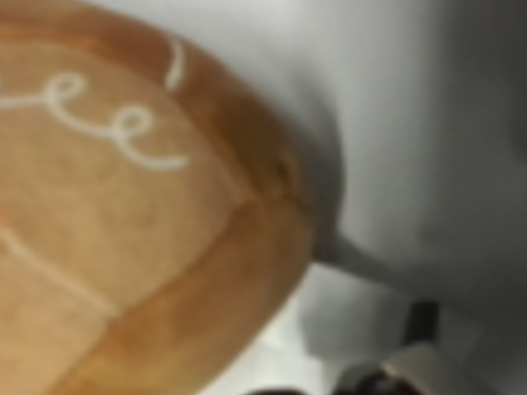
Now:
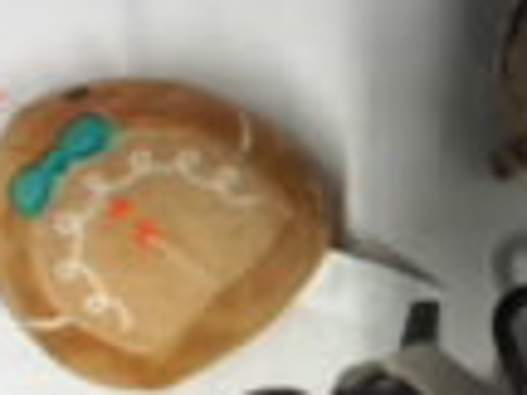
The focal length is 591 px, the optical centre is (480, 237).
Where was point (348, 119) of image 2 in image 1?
[347, 79]
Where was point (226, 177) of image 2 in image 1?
[132, 122]
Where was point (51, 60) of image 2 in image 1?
out of view
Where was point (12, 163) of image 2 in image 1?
out of view
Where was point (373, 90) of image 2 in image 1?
[382, 37]
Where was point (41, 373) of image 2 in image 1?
out of view
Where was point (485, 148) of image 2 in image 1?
out of view
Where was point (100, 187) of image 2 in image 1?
out of view
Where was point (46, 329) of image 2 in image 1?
out of view
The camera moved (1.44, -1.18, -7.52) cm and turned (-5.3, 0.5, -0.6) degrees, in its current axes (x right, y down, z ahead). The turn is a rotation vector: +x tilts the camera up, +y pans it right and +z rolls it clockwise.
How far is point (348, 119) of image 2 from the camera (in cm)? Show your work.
In image 1: (347, 79)
Lens distortion: small
Corrected for the turn = (347, 79) rotated by (5.3, -0.5, 0.6) degrees = (339, 17)
Parallax in y = 17 - 119 = -102 px
Pixels from centre = 17 - 237 = -220 px
Depth = (focal length × move down - pixels from centre × move ahead) / parallax = (591 × (-1.18) - (-220) × (-7.52)) / (-102) = (-697.38 - 1654.4) / (-102) = -2351.78 / (-102) = 23.1 cm
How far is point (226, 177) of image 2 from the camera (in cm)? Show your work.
In image 1: (132, 122)
Lens distortion: small
Corrected for the turn = (132, 122) rotated by (5.3, -0.5, 0.6) degrees = (118, 59)
Parallax in y = 59 - 177 = -118 px
Pixels from centre = 59 - 237 = -178 px
Depth = (focal length × move down - pixels from centre × move ahead) / parallax = (591 × (-1.18) - (-178) × (-7.52)) / (-118) = (-697.38 - 1338.56) / (-118) = -2035.94 / (-118) = 17.3 cm
